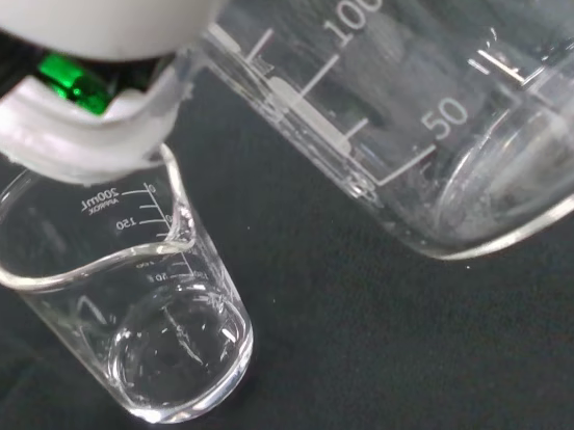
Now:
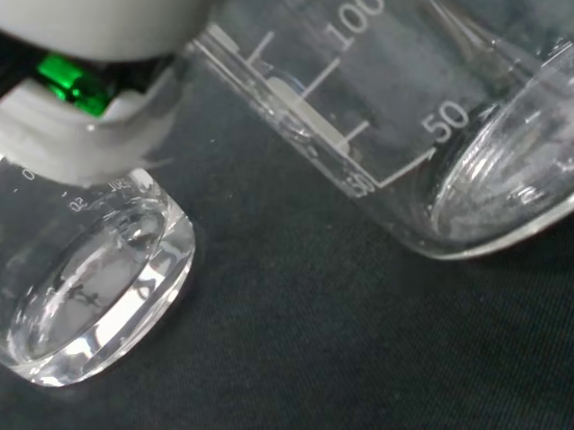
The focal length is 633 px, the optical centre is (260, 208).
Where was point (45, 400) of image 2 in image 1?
[141, 428]
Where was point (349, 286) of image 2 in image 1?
[375, 425]
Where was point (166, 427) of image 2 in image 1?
out of view
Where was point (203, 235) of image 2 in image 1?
[256, 328]
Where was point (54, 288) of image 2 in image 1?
[172, 365]
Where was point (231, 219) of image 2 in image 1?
[279, 324]
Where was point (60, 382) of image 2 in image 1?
[157, 421]
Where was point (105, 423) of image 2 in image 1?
out of view
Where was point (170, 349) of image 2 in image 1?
[245, 423]
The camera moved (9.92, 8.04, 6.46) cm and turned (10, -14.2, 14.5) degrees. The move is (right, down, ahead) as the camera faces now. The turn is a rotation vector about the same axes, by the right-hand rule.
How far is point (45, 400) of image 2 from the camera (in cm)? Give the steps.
Match in image 1: (141, 428)
Lens distortion: small
Corrected for the turn = (141, 428) rotated by (-10, 14.2, -14.5) degrees = (373, 564)
Disparity in x = 373 - 45 = 328 px
Pixels from centre = 373 - 260 = 113 px
Depth = (focal length · move right - pixels from centre · move ahead) / disparity = (633 · 9.92 - 113 · 6.46) / 328 = (6279.36 - 729.98) / 328 = 5549.38 / 328 = 16.9 cm
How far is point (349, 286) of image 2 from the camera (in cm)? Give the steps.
Match in image 1: (375, 425)
Lens distortion: small
Corrected for the turn = (375, 425) rotated by (-10, 14.2, -14.5) degrees = (642, 520)
Disparity in x = 642 - 349 = 293 px
Pixels from centre = 642 - 260 = 382 px
Depth = (focal length · move right - pixels from centre · move ahead) / disparity = (633 · 9.92 - 382 · 6.46) / 293 = (6279.36 - 2467.72) / 293 = 3811.64 / 293 = 13.0 cm
